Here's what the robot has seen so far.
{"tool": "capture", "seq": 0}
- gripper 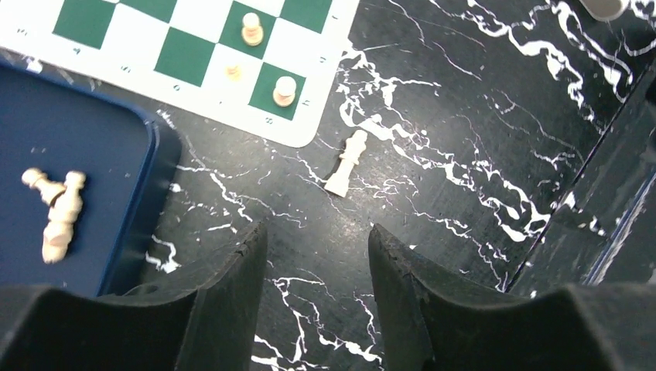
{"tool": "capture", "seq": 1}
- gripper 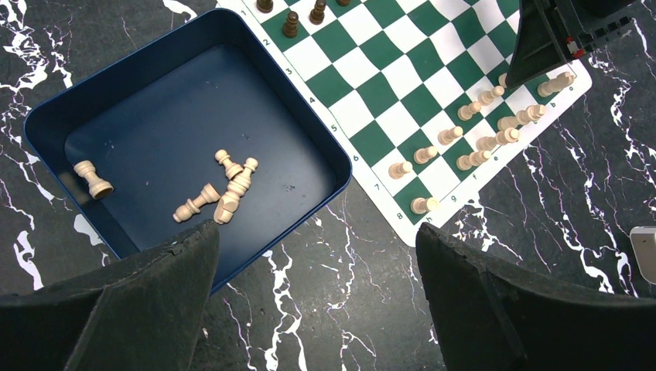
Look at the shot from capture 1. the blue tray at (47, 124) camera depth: 0.251 meters.
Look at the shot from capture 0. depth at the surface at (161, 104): 0.252 meters.
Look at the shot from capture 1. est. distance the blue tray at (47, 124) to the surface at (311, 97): 0.220 meters.
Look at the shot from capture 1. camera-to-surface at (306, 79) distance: 0.338 meters.
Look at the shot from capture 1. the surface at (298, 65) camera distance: 0.338 meters.
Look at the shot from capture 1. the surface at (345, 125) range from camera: 0.340 meters.
